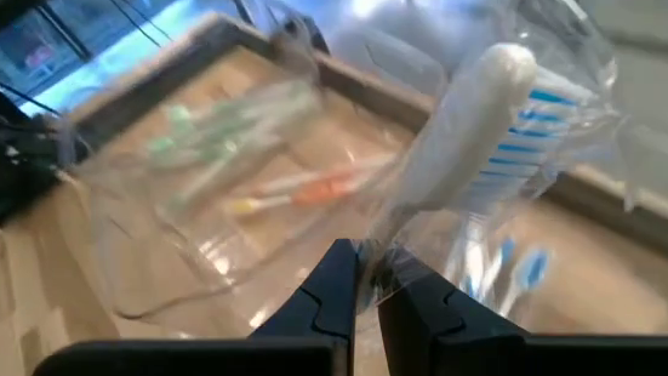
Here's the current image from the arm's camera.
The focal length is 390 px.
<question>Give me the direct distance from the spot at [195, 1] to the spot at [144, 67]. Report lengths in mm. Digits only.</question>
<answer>2865</answer>
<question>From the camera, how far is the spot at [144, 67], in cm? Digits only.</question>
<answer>63</answer>
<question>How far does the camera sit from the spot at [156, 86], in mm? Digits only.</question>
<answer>574</answer>
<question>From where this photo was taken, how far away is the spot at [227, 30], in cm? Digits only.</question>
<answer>61</answer>
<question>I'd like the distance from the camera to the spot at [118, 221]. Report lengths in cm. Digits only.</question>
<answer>44</answer>
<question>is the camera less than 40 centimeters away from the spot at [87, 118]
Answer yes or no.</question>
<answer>No.</answer>
